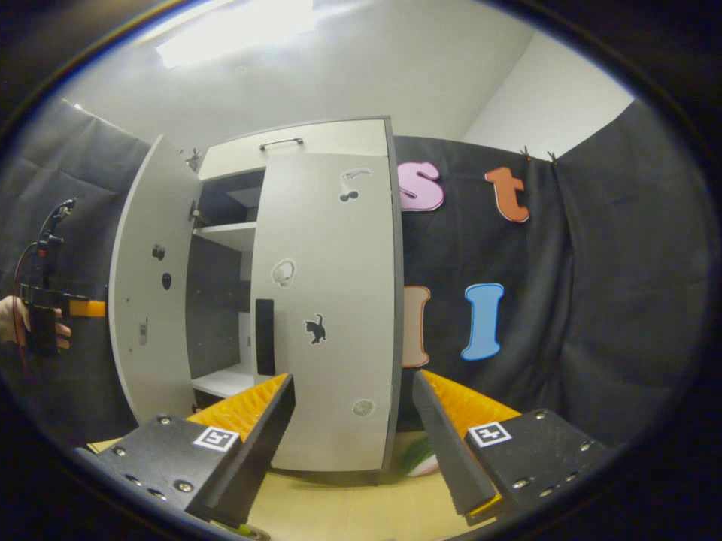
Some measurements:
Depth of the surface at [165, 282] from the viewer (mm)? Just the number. 384
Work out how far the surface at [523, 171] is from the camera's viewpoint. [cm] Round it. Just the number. 82
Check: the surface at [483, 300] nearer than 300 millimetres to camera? no
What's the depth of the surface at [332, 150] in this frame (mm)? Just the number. 486
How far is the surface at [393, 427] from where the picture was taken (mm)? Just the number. 381
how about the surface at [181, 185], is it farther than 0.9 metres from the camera no
